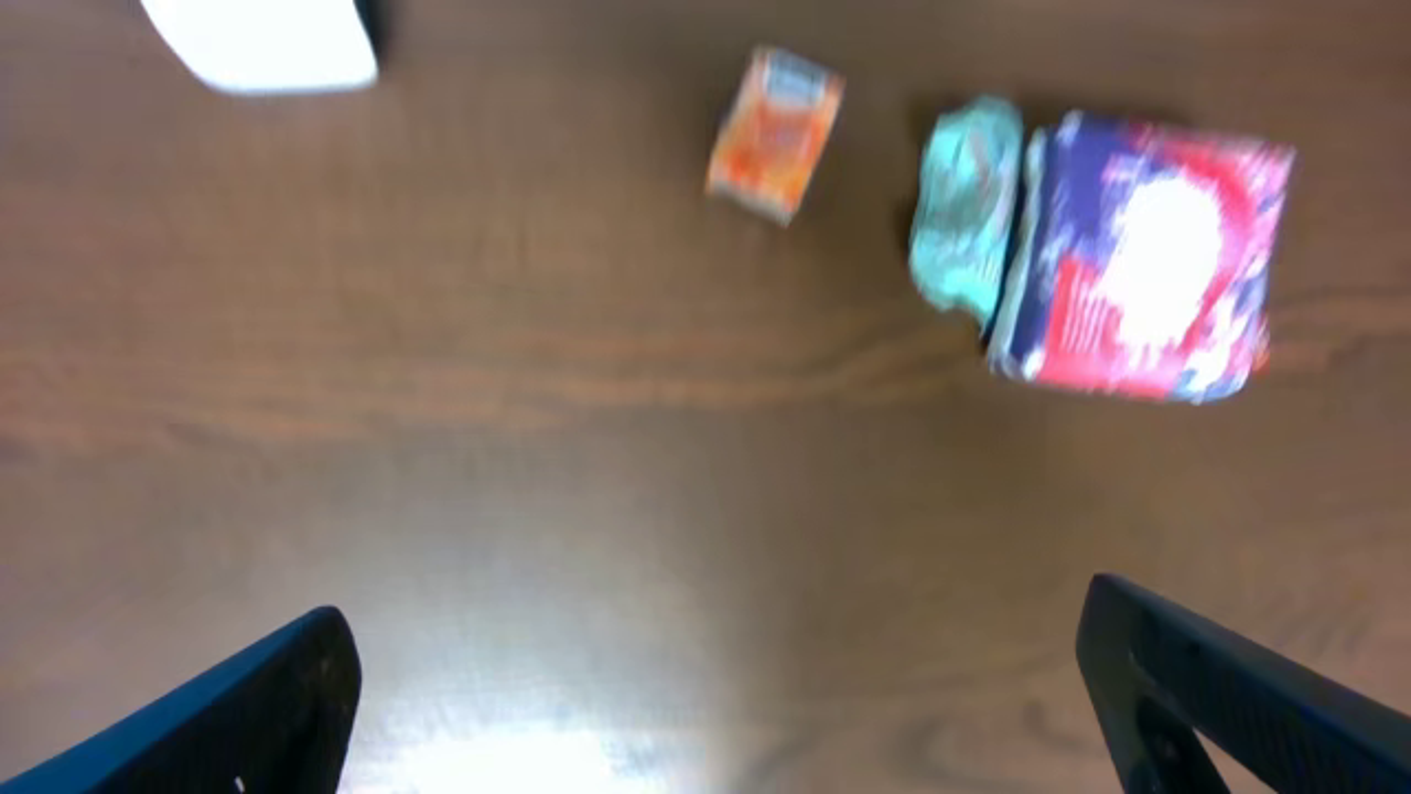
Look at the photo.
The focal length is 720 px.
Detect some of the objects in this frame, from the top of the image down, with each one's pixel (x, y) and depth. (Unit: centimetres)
white plastic object: [248, 47], 33.8 cm
orange packet: [774, 135], 37.4 cm
teal packet: [968, 186], 37.9 cm
pink and purple packet: [1140, 263], 36.1 cm

